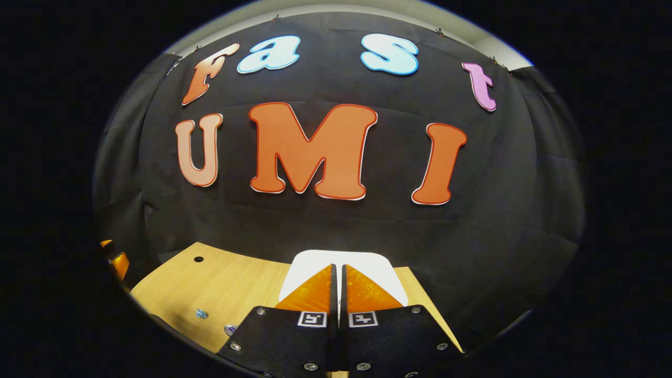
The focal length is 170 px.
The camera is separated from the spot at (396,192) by 476 mm.
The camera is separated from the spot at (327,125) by 411 mm.
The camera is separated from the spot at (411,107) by 381 mm.
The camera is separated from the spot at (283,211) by 521 mm.
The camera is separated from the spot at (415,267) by 594 mm.
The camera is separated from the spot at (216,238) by 596 mm.
